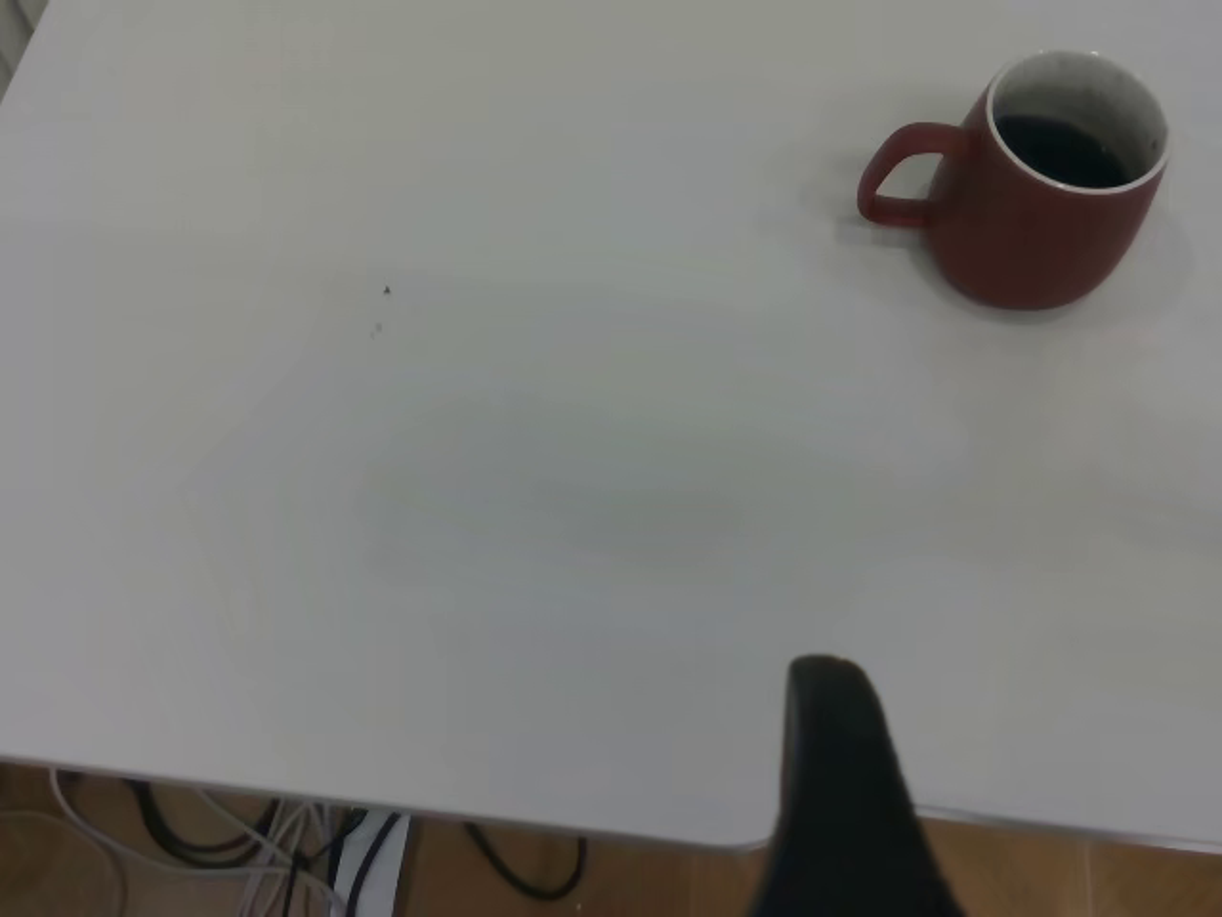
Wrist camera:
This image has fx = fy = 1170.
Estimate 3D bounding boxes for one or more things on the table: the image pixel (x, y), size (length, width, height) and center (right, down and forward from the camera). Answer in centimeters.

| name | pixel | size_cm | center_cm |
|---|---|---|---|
| red mug | [1056, 169] | [11.0, 8.2, 9.1] | [17.6, -12.0, 52.8] |

